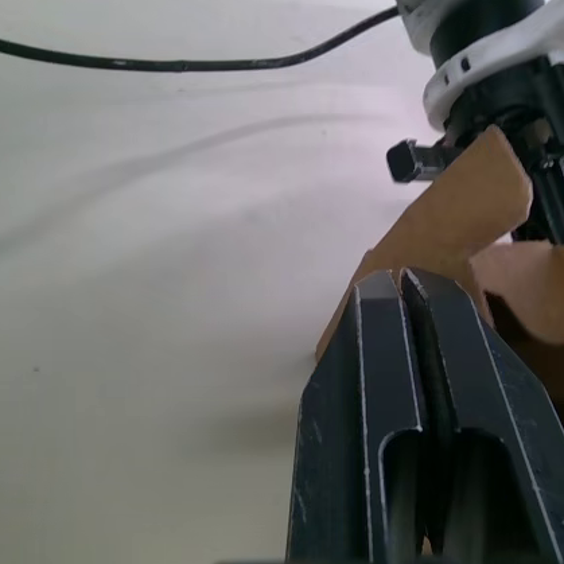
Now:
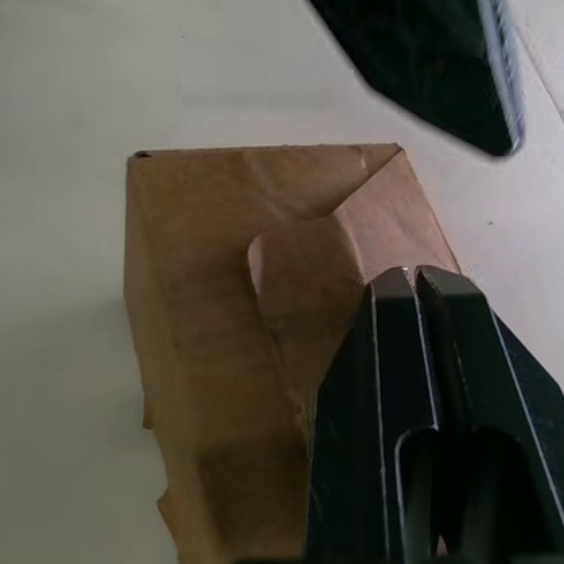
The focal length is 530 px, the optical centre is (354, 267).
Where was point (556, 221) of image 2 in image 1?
out of view
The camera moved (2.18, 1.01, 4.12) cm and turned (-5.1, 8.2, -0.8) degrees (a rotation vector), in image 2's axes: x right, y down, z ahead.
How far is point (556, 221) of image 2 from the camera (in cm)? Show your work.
Same point in image 1: out of view, so can't triangulate
Depth ≈ 23.2 cm
